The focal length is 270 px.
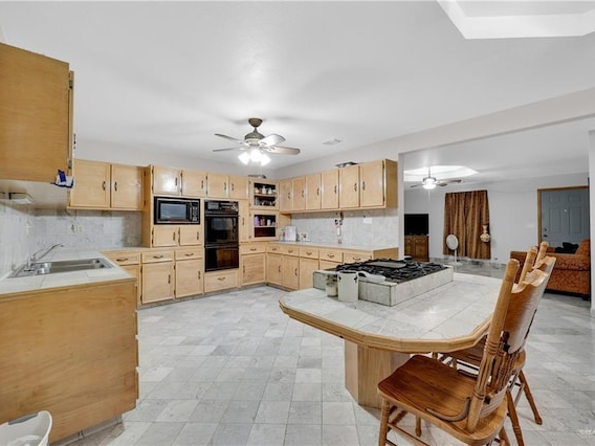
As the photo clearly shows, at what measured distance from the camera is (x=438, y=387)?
1.20m

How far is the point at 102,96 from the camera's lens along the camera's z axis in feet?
8.72

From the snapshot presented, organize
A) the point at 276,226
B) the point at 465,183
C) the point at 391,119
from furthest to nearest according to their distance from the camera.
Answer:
the point at 465,183, the point at 276,226, the point at 391,119

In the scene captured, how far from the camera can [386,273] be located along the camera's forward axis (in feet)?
5.26

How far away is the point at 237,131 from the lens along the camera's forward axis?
3.52m

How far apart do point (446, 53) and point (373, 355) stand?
2.23 m

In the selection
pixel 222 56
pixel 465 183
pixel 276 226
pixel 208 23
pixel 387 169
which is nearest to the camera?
pixel 208 23

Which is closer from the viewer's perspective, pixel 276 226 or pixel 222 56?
pixel 222 56

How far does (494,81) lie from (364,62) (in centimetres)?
126

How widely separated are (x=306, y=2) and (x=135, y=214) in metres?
4.22

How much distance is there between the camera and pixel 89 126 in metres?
3.41

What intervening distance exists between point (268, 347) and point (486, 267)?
7.35 meters

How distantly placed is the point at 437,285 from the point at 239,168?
4.69 metres

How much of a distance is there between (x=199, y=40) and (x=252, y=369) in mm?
2585

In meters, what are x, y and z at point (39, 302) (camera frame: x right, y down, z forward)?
(-1.37, 0.42, 1.46)

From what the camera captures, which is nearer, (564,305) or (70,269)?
(70,269)

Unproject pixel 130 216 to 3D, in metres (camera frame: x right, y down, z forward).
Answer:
(-2.74, -0.11, 4.46)

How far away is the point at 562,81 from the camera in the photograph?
230 centimetres

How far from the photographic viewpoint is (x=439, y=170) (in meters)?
6.19

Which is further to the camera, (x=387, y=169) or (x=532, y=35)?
(x=387, y=169)

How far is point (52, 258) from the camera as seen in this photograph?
292cm

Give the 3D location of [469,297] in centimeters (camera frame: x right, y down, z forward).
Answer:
(98, 43, 148)

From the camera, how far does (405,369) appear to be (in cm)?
134
